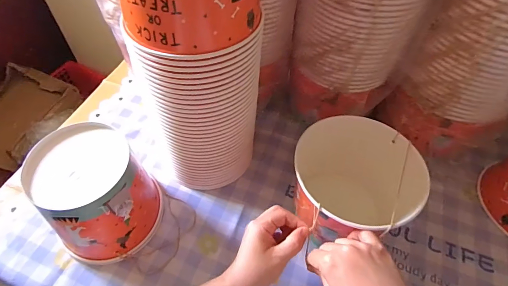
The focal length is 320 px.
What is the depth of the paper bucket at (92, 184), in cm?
44.7
